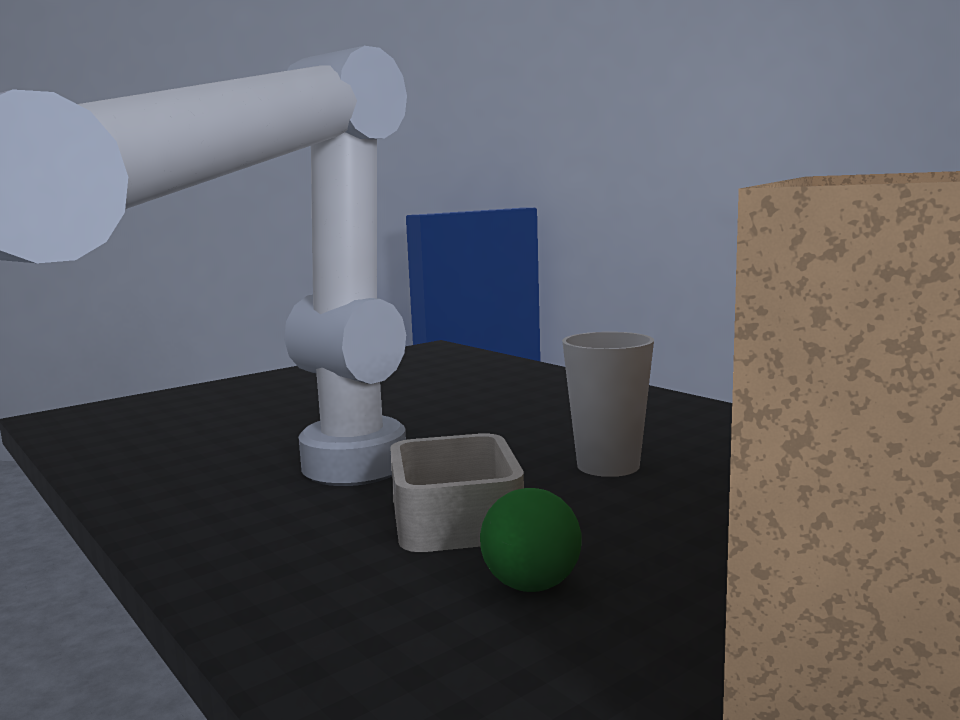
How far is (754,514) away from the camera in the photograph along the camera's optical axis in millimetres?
270

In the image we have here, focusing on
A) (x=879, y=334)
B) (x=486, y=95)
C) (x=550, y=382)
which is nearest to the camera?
(x=879, y=334)

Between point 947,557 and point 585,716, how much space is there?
168 mm

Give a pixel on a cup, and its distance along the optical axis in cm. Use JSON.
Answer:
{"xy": [608, 398], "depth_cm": 60.9}

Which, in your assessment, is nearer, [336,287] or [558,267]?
[336,287]

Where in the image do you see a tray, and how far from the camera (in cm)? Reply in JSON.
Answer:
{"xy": [453, 502], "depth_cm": 50.8}

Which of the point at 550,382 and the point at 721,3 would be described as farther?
the point at 721,3

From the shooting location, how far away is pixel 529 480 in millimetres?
627

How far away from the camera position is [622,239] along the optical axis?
9.223 feet

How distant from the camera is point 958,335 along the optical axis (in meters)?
0.235

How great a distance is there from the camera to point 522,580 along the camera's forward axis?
1.433ft

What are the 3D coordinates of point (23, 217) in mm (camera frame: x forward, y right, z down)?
(308, -172, -54)

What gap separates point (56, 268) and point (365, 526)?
3230mm

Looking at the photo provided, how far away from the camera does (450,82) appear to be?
2818mm

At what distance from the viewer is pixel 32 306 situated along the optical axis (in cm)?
336.3

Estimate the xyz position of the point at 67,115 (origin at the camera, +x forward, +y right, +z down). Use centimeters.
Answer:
(31.6, -15.9, -9.4)

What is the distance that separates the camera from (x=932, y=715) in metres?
0.260

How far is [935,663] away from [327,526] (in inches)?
15.30

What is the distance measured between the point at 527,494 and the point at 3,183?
286 mm
